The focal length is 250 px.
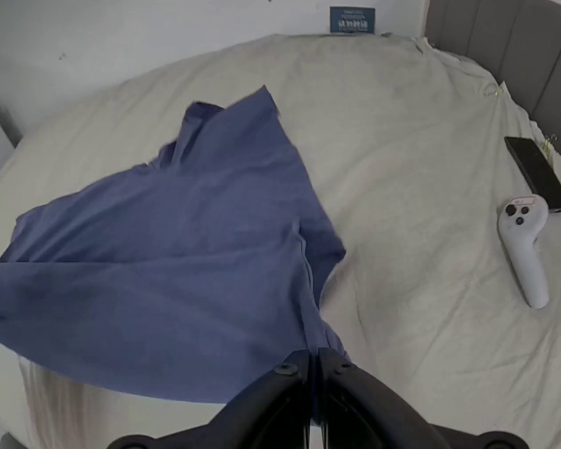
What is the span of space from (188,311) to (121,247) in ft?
0.452

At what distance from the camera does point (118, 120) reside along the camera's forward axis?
0.524 m

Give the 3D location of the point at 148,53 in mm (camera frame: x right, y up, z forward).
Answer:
(-583, 718, 825)

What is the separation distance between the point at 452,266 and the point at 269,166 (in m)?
0.234

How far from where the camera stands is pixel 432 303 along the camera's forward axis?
0.633 feet

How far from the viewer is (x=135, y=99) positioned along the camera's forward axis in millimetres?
599

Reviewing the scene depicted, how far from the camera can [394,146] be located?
0.997 ft

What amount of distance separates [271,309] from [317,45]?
2.506 feet

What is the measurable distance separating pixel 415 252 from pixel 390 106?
27.1 cm

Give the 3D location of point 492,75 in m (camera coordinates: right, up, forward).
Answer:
(0.493, 0.386, 0.392)

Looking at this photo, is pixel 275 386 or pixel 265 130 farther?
pixel 265 130

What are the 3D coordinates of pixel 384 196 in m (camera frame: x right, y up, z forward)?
(0.116, 0.033, 0.264)

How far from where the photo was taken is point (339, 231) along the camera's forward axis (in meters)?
0.249

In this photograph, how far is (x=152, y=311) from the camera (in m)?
0.223

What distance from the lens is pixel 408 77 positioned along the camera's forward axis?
0.432 metres

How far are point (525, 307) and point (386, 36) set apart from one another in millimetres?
973

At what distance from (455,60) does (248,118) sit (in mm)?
578

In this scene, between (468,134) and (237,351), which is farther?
(468,134)

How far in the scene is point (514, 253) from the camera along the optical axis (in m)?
0.188

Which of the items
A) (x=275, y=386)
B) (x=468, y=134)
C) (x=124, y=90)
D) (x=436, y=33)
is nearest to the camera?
(x=275, y=386)

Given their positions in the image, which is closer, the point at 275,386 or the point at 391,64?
the point at 275,386

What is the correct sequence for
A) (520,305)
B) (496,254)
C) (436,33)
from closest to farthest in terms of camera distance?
(520,305), (496,254), (436,33)

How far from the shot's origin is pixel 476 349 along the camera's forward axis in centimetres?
16.0
